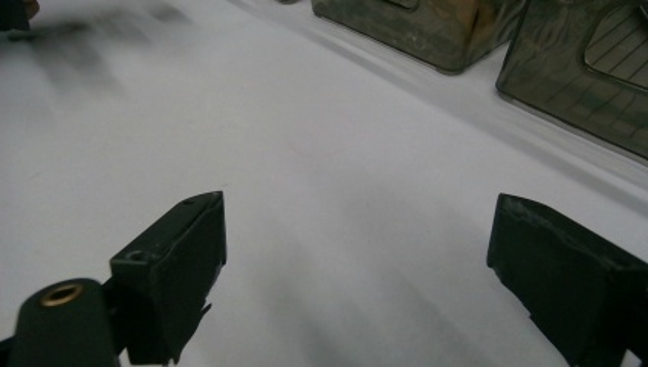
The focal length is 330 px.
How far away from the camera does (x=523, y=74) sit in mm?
175

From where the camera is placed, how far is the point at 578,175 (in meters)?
0.153

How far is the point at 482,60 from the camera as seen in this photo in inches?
8.59

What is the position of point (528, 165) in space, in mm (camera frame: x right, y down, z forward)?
(98, -8, 159)

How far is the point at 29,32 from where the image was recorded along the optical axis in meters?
0.322

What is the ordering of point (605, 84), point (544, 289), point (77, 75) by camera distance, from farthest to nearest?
point (77, 75), point (605, 84), point (544, 289)

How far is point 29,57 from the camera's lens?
286mm

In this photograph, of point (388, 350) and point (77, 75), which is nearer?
point (388, 350)

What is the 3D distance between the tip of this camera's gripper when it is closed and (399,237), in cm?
4.0

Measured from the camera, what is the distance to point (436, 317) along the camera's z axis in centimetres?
11.8

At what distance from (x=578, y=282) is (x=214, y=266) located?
8.1 cm

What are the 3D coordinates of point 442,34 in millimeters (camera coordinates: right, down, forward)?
(71, -89, 198)

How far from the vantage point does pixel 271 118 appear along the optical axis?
200 mm

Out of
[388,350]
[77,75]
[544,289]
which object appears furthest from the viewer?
[77,75]

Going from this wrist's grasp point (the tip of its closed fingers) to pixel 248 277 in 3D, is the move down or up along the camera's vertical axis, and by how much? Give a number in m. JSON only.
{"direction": "down", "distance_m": 0.032}

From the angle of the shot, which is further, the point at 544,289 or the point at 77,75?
the point at 77,75

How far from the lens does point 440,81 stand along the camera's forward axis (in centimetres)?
20.7

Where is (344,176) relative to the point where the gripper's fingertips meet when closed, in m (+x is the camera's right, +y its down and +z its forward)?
(0.001, -0.010, 0.052)

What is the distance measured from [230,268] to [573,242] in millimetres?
117

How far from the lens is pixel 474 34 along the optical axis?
0.638 ft

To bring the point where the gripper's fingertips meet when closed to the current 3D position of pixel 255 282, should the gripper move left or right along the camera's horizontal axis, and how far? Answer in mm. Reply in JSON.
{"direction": "left", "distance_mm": 36}

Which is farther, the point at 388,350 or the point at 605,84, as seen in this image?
the point at 605,84

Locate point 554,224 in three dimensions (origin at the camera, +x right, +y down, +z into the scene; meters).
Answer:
(0.052, 0.009, 0.074)

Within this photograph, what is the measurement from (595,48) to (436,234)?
108 mm

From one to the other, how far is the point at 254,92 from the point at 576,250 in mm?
195

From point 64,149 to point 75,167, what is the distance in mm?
23

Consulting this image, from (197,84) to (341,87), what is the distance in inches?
4.01
